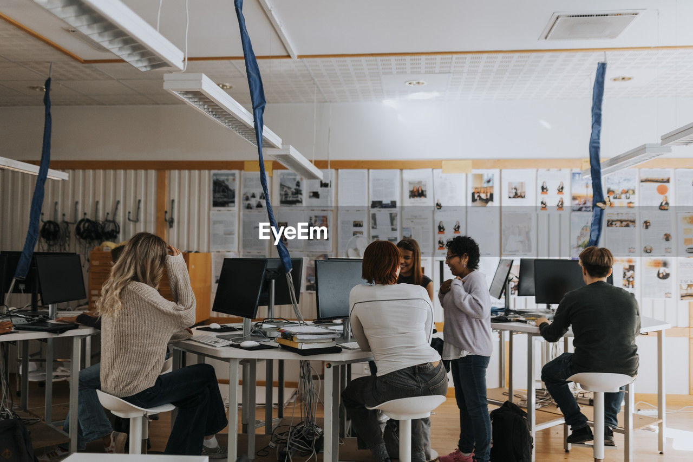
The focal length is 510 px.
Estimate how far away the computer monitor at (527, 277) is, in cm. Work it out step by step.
Endpoints: (526, 258), (525, 296)
True size ≈ 34.0 cm
Size in pixels = √((526 − 525)² + (296 − 258)²) = 38 px
Distance from the camera = focal length × true size ÷ size in pixels = 510 × 34.0 ÷ 38 = 456.3 cm
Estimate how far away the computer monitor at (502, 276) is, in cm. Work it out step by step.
Endpoints: (507, 259), (493, 297)
True size ≈ 37.0 cm
Size in pixels = √((507 − 493)² + (297 − 259)²) = 40 px
Distance from the camera = focal length × true size ÷ size in pixels = 510 × 37.0 ÷ 40 = 471.8 cm
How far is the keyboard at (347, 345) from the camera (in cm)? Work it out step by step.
Endpoints: (338, 345), (358, 343)
True size ≈ 11.7 cm
Size in pixels = √((358 − 338)² + (345 − 343)²) = 20 px
Distance from the camera = focal length × true size ÷ size in pixels = 510 × 11.7 ÷ 20 = 298.4 cm
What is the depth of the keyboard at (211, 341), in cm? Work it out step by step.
Endpoints: (193, 335), (228, 345)
True size ≈ 22.9 cm
Size in pixels = √((228 − 193)² + (345 − 335)²) = 36 px
Distance from the camera = focal length × true size ÷ size in pixels = 510 × 22.9 ÷ 36 = 324.4 cm
